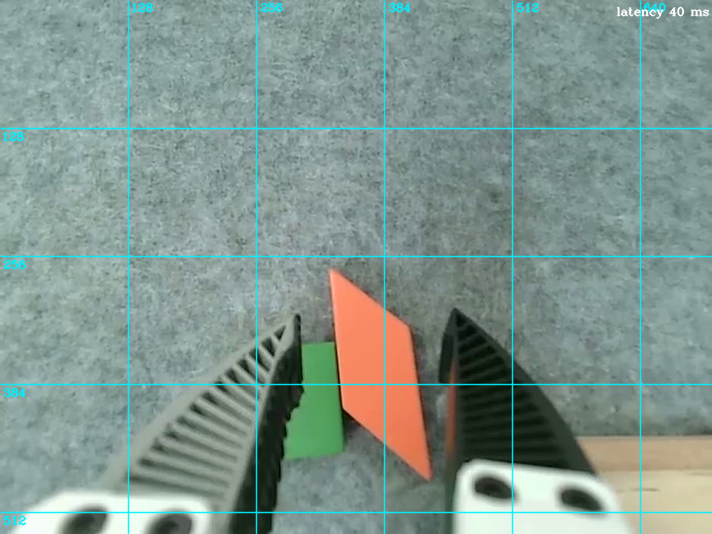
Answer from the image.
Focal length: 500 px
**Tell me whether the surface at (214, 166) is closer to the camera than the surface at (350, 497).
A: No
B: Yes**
A

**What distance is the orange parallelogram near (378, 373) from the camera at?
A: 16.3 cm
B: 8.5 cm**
A

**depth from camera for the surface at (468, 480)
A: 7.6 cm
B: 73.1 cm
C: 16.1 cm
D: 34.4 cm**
A

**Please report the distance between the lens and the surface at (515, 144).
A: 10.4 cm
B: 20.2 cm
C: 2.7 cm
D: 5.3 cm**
B

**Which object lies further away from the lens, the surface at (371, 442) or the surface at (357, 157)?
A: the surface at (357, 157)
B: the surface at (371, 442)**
A

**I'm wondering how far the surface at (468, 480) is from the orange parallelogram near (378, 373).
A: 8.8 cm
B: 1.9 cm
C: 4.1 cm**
A

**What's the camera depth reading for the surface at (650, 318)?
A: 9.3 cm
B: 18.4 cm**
B

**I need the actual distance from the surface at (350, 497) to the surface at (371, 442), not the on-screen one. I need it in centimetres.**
1.8 cm.

